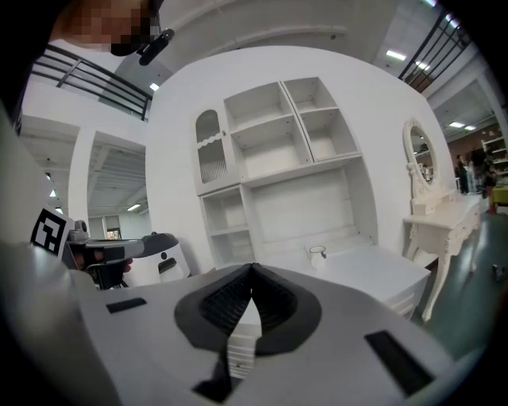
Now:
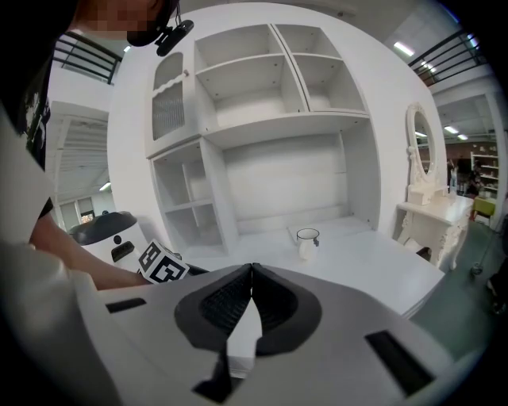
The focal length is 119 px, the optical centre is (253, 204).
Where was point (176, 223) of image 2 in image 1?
[218, 245]
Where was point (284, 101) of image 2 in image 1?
[296, 149]
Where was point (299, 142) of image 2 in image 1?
[310, 178]
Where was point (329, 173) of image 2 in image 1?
[336, 200]
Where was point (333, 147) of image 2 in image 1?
[338, 179]
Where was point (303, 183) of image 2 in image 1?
[316, 211]
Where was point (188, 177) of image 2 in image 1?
[224, 209]
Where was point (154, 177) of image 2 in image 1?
[203, 210]
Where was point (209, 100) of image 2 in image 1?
[240, 151]
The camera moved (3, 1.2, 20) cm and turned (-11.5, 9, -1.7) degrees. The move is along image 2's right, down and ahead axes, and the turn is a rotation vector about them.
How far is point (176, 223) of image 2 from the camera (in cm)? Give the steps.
Same point in image 1: (218, 245)
Lens distortion: too large to triangulate
Depth: about 54.1 cm
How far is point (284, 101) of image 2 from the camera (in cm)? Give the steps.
Same point in image 1: (296, 149)
Lens distortion: too large to triangulate
Depth: about 50.7 cm
